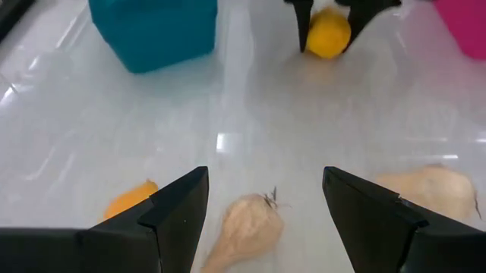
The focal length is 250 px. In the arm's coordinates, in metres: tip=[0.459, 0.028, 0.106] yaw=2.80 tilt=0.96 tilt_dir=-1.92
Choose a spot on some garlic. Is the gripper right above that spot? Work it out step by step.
Garlic: pixel (252, 228)
Where the gripper would land: (259, 226)
Error right in the picture ≈ -0.004 m
Error up in the picture ≈ -0.001 m
Picture right, in the arm's axes = (cos(yaw), sin(yaw)) = (cos(2.80), sin(2.80)) = (-0.942, 0.335)
Picture up, in the arm's axes = (-sin(yaw), cos(yaw)) = (-0.335, -0.942)
Move = error right × picture right + error up × picture up = -0.004 × (-0.942, 0.335) + (-0.001) × (-0.335, -0.942) = (0.004, 0.000) m
Target = tip + move = (0.459, 0.028) + (0.004, 0.000) = (0.463, 0.028) m
Length of the move = √(0.004² + 0.000²) = 0.004 m
Lined up (within 0.02 m)? 0.004 < 0.02, so yes
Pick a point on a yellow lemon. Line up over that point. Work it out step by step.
Yellow lemon: pixel (329, 32)
Where the gripper would land: (259, 226)
Error right in the picture ≈ 0.083 m
Error up in the picture ≈ 0.198 m
Picture right, in the arm's axes = (cos(yaw), sin(yaw)) = (cos(2.80), sin(2.80)) = (-0.942, 0.335)
Picture up, in the arm's axes = (-sin(yaw), cos(yaw)) = (-0.335, -0.942)
Move = error right × picture right + error up × picture up = 0.083 × (-0.942, 0.335) + 0.198 × (-0.335, -0.942) = (-0.145, -0.159) m
Target = tip + move = (0.459, 0.028) + (-0.145, -0.159) = (0.314, -0.131) m
Length of the move = √((-0.145)² + (-0.159)²) = 0.215 m
Already lined up (within 0.02 m)? 0.215 ≥ 0.02, so no
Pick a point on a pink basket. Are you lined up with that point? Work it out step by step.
Pink basket: pixel (463, 12)
Where the gripper would land: (259, 226)
Error right in the picture ≈ 0.267 m
Error up in the picture ≈ 0.260 m
Picture right, in the arm's axes = (cos(yaw), sin(yaw)) = (cos(2.80), sin(2.80)) = (-0.942, 0.335)
Picture up, in the arm's axes = (-sin(yaw), cos(yaw)) = (-0.335, -0.942)
Move = error right × picture right + error up × picture up = 0.267 × (-0.942, 0.335) + 0.260 × (-0.335, -0.942) = (-0.339, -0.155) m
Target = tip + move = (0.459, 0.028) + (-0.339, -0.155) = (0.120, -0.127) m
Length of the move = √((-0.339)² + (-0.155)²) = 0.373 m
Lined up (within 0.02 m)? 0.373 ≥ 0.02, so no
